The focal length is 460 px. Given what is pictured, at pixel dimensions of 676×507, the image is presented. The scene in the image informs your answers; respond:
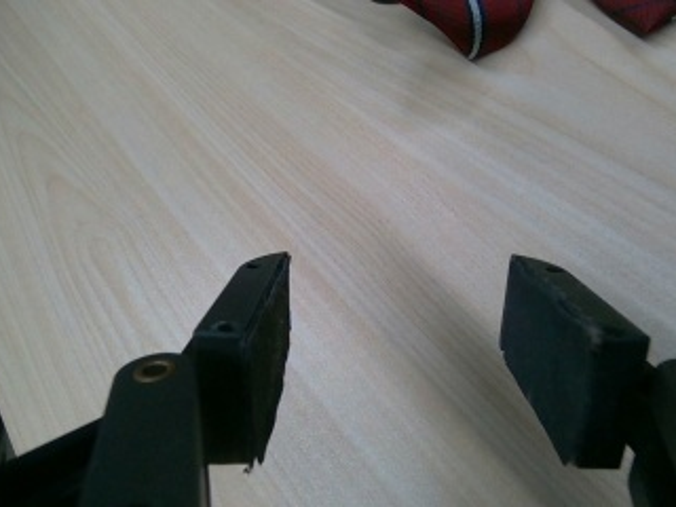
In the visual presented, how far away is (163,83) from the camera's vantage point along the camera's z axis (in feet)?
0.727

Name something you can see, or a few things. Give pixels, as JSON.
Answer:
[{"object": "red bow tie", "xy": [480, 24]}]

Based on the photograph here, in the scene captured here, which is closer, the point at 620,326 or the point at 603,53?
the point at 620,326

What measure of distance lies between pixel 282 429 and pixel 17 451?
11.3cm

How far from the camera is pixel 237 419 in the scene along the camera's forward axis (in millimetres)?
72

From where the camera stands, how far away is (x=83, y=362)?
7.28 inches

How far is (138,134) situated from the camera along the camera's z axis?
0.216 meters

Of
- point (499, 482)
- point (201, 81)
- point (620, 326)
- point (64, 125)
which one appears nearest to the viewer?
point (620, 326)

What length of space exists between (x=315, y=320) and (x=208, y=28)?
0.158 metres

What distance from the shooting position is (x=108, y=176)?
0.214 metres

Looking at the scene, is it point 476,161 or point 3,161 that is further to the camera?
point 3,161

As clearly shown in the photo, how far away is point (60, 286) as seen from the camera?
0.202 metres

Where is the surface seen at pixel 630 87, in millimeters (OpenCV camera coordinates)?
(96, -54, 146)

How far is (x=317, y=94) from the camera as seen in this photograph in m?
0.189

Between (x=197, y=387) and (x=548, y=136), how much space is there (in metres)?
0.136

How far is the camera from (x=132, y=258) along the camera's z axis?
19.4cm

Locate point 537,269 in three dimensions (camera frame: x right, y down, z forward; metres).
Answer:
(0.039, 0.003, 0.088)

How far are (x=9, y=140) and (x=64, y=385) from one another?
14.6 centimetres
